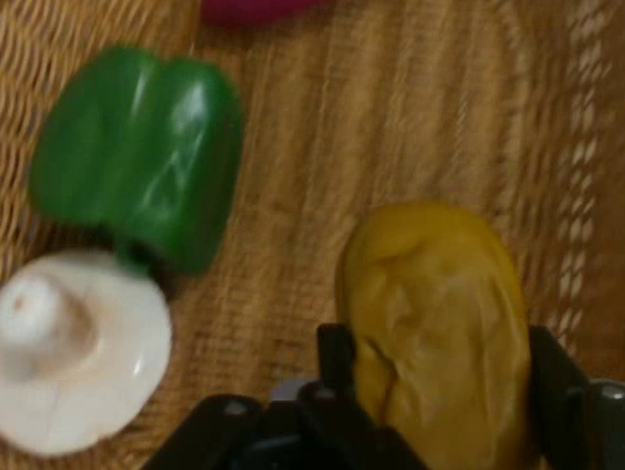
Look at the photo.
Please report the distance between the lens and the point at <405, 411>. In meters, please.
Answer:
Maybe 0.156m.
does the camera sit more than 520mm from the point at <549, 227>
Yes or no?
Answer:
No.
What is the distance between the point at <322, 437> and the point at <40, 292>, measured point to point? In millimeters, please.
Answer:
That's roughly 174mm.
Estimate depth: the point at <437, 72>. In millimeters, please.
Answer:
The depth is 336mm.
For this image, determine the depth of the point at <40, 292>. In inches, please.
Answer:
The depth is 10.5in.
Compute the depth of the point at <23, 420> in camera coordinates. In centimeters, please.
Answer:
30.5cm, roughly.
